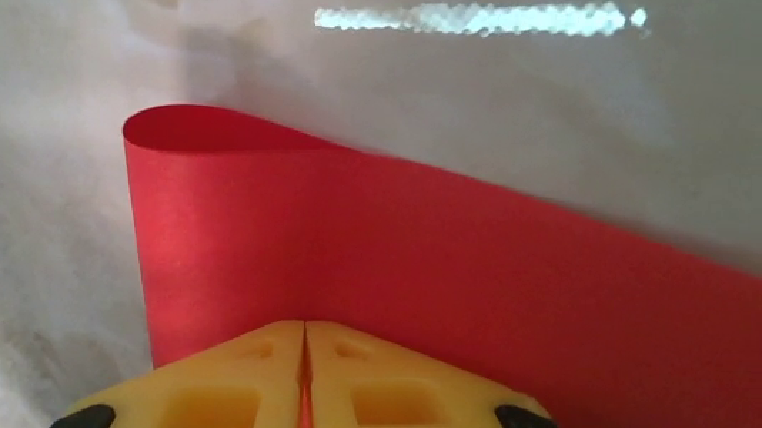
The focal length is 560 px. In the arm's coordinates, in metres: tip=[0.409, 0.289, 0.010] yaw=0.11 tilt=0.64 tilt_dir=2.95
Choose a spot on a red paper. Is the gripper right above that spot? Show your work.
Red paper: at (268, 221)
Going straight down, the gripper lands at: (312, 344)
Offset right in the image ≈ -0.005 m
Offset up in the image ≈ 0.024 m
Image right, in the arm's axes = (cos(yaw), sin(yaw)) = (cos(0.11), sin(0.11)) = (0.994, 0.110)
Image up, in the arm's axes = (-sin(yaw), cos(yaw)) = (-0.110, 0.994)
Move = offset right × image right + offset up × image up = -0.005 × (0.994, 0.110) + 0.024 × (-0.110, 0.994) = (-0.008, 0.023) m
Goal = tip + move = (0.409, 0.289) + (-0.008, 0.023) = (0.401, 0.312) m
Distance to move = √((-0.008)² + 0.023²) = 0.024 m
Lined up (within 0.02 m)? 0.024 ≥ 0.02, so no
